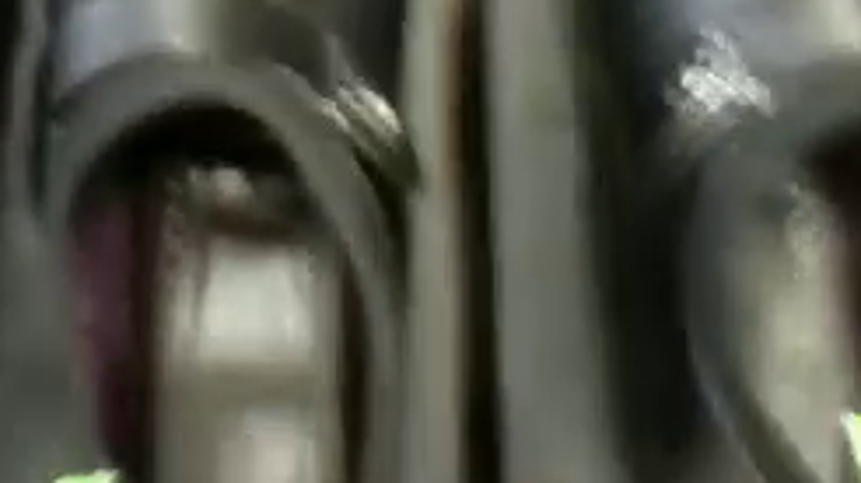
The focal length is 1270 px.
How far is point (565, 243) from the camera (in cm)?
34.6
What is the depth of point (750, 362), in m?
0.27
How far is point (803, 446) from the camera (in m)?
0.27
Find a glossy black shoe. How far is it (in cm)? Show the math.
Pixel: (225, 155)
Edges: (47, 94), (393, 94)
Span in the image = 393 − 47 = 346 px
True span ≈ 7.4 cm
Depth = focal length × true span / span in the image = 1270 × 7.4 / 346 = 27.2 cm
